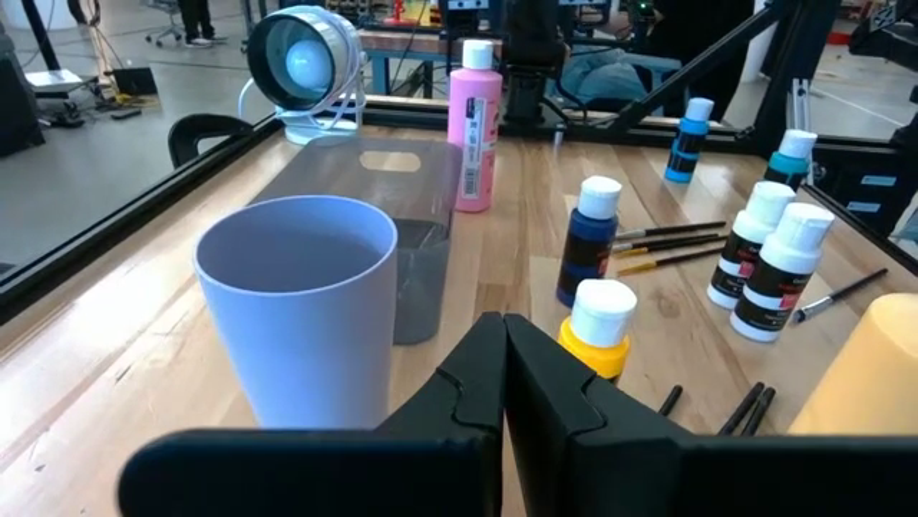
[request] To get the pink bottle near (476, 79) onto the yellow-orange bottle near (594, 339), is the required image direction down or up? Format: JSON
[reply] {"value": "down"}
[request] With respect to the pink bottle near (476, 79), where is the yellow-orange bottle near (594, 339) in depth from the camera: farther or closer? Format: JSON
[reply] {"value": "closer"}
[request] which way should the gripper go, right or left, to give the yellow-orange bottle near (594, 339) more room? Format: JSON
[reply] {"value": "left"}
